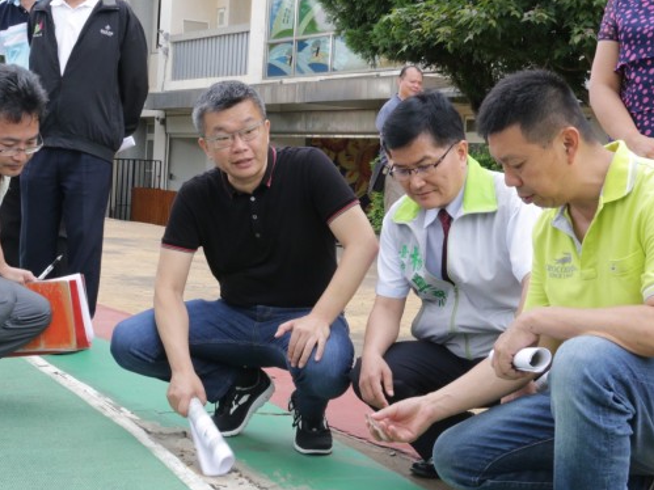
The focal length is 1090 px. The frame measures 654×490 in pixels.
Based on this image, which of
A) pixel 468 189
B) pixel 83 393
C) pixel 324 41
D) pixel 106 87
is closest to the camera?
pixel 468 189

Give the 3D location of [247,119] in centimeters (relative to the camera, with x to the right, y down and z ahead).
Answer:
(-24, -38, 329)

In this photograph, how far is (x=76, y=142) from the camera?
5011 mm

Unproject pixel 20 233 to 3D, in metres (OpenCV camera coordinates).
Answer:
(-1.52, -0.05, 5.33)

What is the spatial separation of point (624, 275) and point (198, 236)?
60.6 inches

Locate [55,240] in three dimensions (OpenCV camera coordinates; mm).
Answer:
(-1306, -22, 5193)

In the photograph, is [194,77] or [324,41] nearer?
[324,41]

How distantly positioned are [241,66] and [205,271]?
352 inches

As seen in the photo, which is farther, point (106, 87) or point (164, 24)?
point (164, 24)

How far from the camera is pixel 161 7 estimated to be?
2022cm

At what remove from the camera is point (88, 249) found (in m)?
5.07

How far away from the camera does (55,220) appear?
203 inches

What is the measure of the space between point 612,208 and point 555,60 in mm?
7688

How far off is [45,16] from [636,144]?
10.3ft

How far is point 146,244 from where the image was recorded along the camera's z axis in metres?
13.5

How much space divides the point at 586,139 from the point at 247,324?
147 cm

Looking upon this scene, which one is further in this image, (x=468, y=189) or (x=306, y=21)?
(x=306, y=21)

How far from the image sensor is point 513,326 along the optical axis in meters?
2.49

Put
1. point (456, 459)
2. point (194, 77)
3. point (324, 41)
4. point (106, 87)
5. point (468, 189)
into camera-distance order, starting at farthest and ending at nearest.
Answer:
1. point (194, 77)
2. point (324, 41)
3. point (106, 87)
4. point (468, 189)
5. point (456, 459)

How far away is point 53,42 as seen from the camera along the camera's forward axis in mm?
5095

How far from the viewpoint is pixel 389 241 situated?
3.29 meters

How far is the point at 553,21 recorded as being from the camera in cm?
930

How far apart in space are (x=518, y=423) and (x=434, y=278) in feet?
2.26
